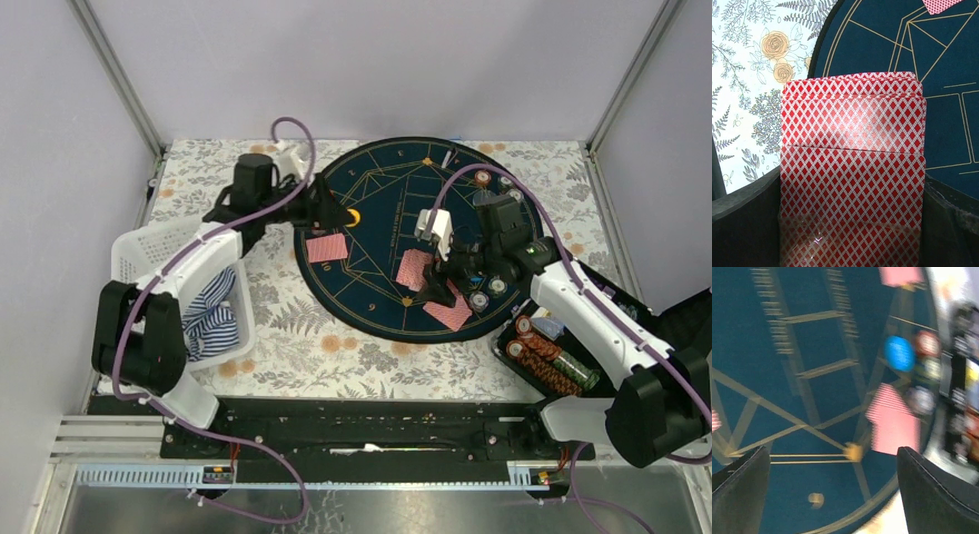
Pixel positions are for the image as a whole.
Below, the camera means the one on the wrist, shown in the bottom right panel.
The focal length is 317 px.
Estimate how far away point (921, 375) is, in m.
0.488
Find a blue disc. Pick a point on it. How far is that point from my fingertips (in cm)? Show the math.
Where the fingertips would meet: pixel (834, 449), depth: about 14.9 cm
Blue disc: pixel (899, 353), depth: about 46.7 cm
Ahead = object depth - fingertip depth = 46.7 - 14.9 = 31.8 cm
Right of the fingertips: about 9.2 cm
Down from the fingertips: about -10.2 cm
Total distance = sqrt(ahead^2 + right^2 + down^2) = sqrt(31.8^2 + 9.2^2 + (-10.2)^2) = 34.6 cm
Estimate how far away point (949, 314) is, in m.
0.593
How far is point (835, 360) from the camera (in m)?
0.391
